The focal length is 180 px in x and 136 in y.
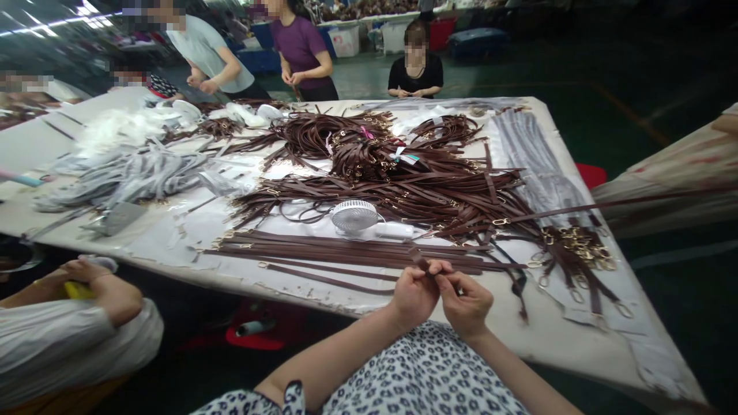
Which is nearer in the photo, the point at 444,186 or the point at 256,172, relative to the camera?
the point at 444,186

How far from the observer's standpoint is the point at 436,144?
1063mm

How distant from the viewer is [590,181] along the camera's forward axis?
1.167m

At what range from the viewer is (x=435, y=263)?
0.318 m

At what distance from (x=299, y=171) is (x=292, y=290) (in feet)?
2.711

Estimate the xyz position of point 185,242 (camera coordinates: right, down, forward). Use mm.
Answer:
(-900, 216, 858)

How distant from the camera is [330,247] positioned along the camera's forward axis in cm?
75.1

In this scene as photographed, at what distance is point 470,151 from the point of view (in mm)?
1042

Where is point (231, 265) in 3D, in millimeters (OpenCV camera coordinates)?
(-594, 310, 744)

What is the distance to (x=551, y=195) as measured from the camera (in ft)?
2.312

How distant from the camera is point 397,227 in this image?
734 mm

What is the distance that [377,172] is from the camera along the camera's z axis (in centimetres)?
87.2

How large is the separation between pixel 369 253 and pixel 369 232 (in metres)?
0.111

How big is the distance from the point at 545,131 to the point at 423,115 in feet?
2.482

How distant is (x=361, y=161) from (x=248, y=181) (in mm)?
749

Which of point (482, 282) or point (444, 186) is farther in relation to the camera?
point (444, 186)

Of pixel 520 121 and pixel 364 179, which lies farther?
pixel 520 121

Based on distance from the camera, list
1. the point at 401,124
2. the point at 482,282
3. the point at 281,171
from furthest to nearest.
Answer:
the point at 401,124 > the point at 281,171 > the point at 482,282

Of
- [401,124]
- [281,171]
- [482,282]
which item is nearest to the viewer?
[482,282]

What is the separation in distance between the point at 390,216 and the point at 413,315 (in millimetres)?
522

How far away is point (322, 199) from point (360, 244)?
35.8 centimetres

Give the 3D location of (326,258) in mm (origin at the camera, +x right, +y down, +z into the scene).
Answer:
(-197, 262, 717)

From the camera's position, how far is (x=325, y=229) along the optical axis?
78.9 centimetres
